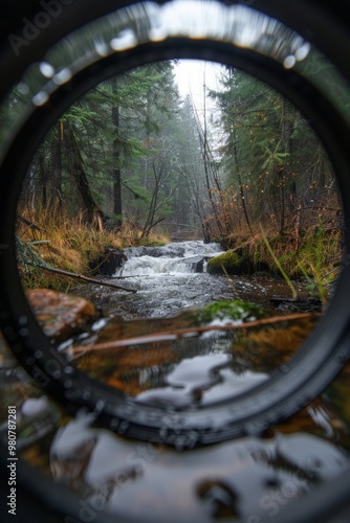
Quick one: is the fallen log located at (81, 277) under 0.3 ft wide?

Yep.

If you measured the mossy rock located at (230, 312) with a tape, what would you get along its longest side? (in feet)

1.4 ft.

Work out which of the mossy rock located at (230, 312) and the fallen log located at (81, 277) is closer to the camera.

The mossy rock.

